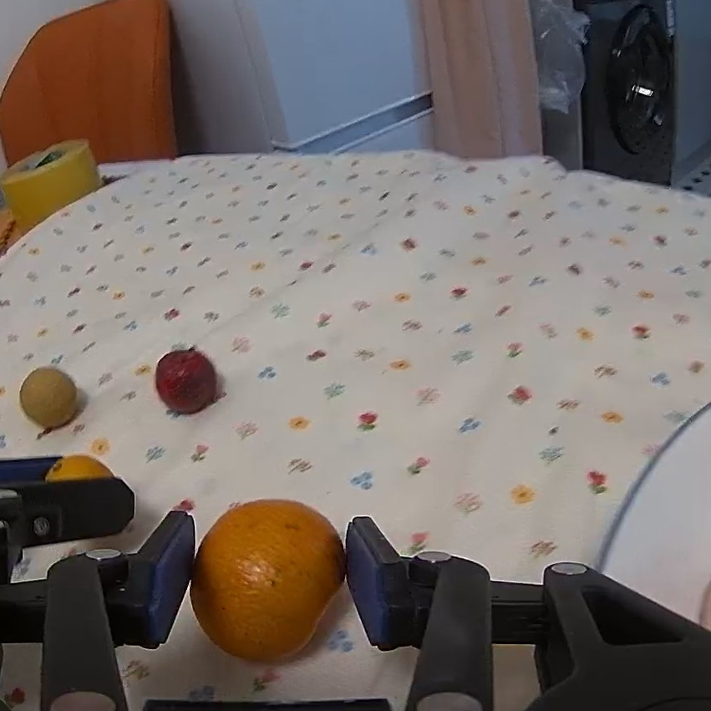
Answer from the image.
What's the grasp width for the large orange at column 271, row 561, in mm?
approx. 30 millimetres
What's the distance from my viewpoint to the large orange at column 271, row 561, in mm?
approx. 123 millimetres
